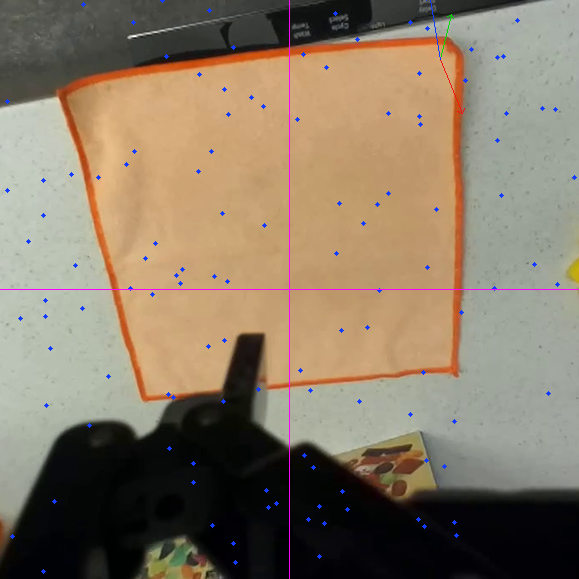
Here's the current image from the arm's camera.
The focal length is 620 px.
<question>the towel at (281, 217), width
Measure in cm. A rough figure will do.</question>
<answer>28 cm</answer>
